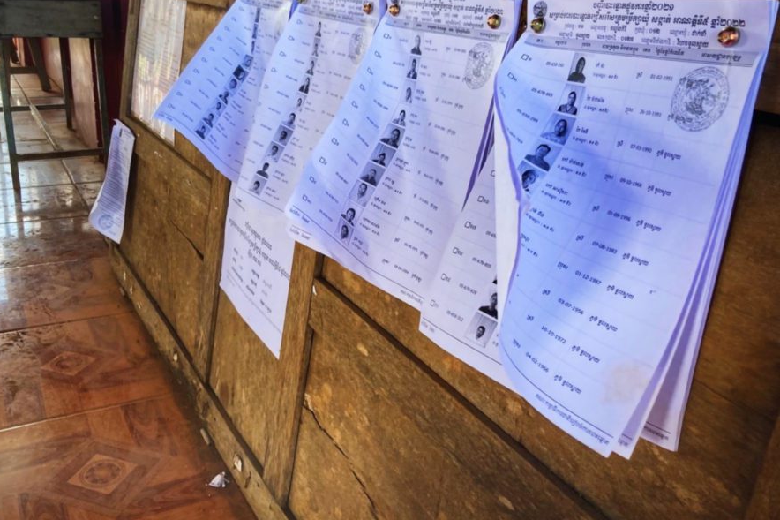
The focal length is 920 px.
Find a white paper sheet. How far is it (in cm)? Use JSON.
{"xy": [289, 143], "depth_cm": 79.7}
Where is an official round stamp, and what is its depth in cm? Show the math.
Pixel: (700, 99)
Endpoints: (680, 127), (719, 70)
Apparent size = sqrt((719 - 680)^2 + (127 - 70)^2) = 69 px
True size ≈ 3.8 cm
Depth = focal length * true size / apparent size = 920 * 3.8 / 69 = 50.7 cm
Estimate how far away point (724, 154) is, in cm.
50.5
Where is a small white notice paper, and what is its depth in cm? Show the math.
Pixel: (258, 266)
Endpoints: (236, 186), (276, 357)
Apparent size = sqrt((276 - 236)^2 + (357 - 186)^2) = 176 px
True size ≈ 16.9 cm
Depth = focal length * true size / apparent size = 920 * 16.9 / 176 = 88.3 cm
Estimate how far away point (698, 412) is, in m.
0.530
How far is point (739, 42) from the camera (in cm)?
50.3
